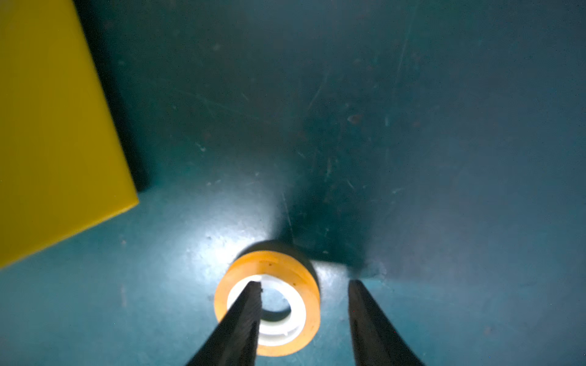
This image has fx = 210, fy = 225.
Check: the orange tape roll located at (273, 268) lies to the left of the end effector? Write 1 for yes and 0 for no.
1
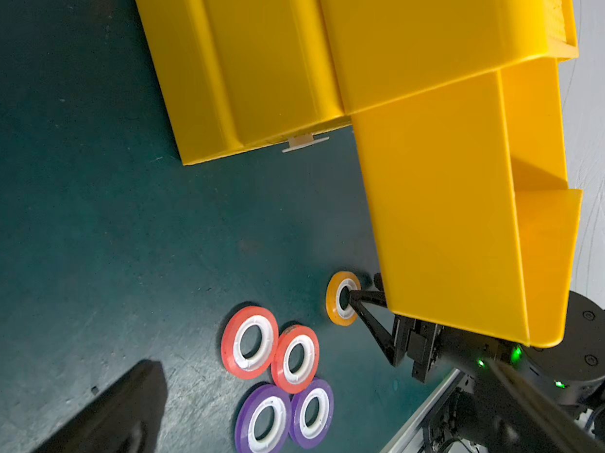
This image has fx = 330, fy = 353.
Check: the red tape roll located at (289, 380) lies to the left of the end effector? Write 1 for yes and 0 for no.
1
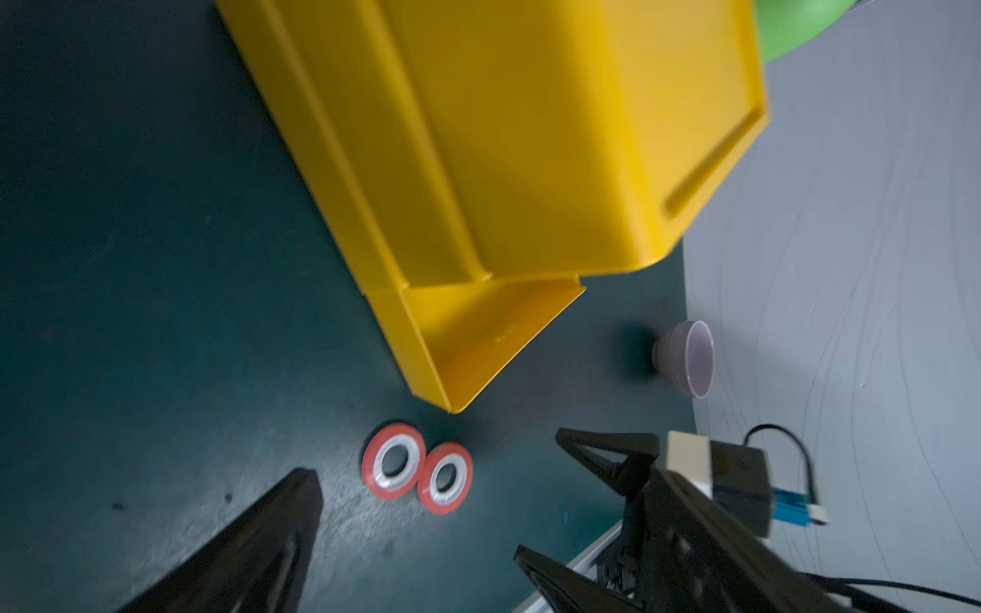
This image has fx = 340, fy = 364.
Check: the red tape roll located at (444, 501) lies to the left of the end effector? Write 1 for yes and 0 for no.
1
